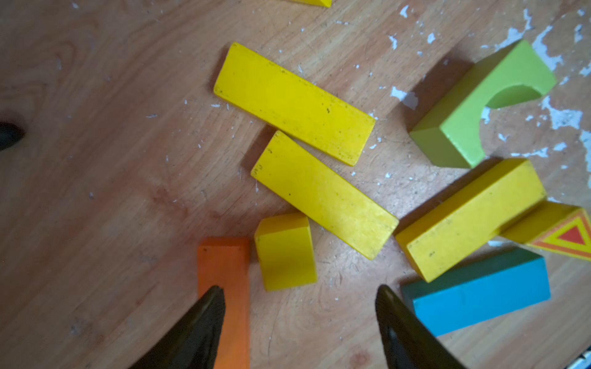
Distance the end effector must still advance to come level with the yellow block @ (286, 169), in centimetres? Format: JSON
=> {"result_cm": 5}
Alignment to the yellow block @ (286, 169), two components please: lateral and vertical. (Unit: centimetres) Format: JSON Positive means right and down.
=> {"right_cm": -1, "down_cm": -4}
how far from the blue block @ (483, 290) are the gripper tips right now
(Unit: centimetres) Format: JSON
=> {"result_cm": 13}
